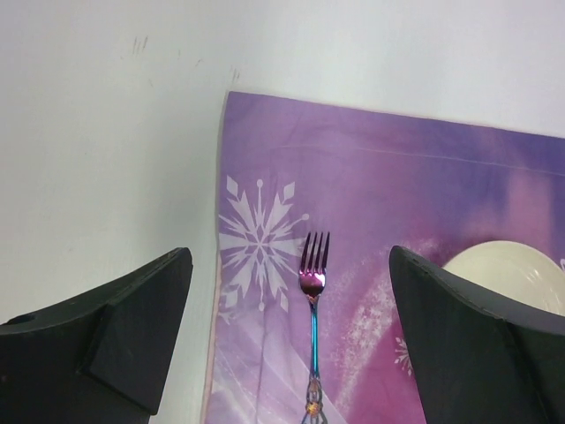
Should the TCP slide left or right to align with the plate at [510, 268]? Answer in a sentence.
Answer: For the plate, it's right.
What's the along-axis gap between the gripper tips and the plate in centimeters? Tell me briefly.
Answer: Still 10.7 centimetres.
